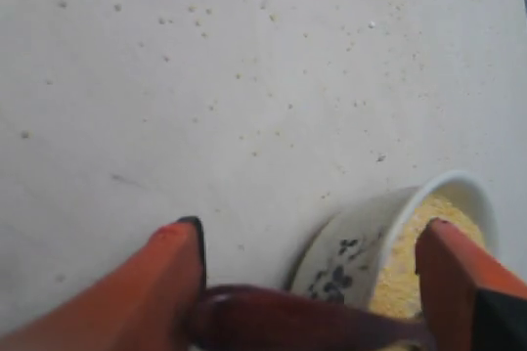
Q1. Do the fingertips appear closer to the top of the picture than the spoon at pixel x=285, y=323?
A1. Yes.

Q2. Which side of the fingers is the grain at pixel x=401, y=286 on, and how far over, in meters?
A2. For the grain at pixel x=401, y=286: 0.030 meters right.

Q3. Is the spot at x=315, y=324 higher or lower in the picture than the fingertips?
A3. In the picture, the spot at x=315, y=324 appears lower than the fingertips.

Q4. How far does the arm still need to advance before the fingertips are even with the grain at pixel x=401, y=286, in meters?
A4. 0.039 meters from the fingertips.

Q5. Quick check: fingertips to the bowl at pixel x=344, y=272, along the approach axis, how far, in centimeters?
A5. 2.7 centimeters from the fingertips.

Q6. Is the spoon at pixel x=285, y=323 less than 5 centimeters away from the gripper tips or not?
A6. yes

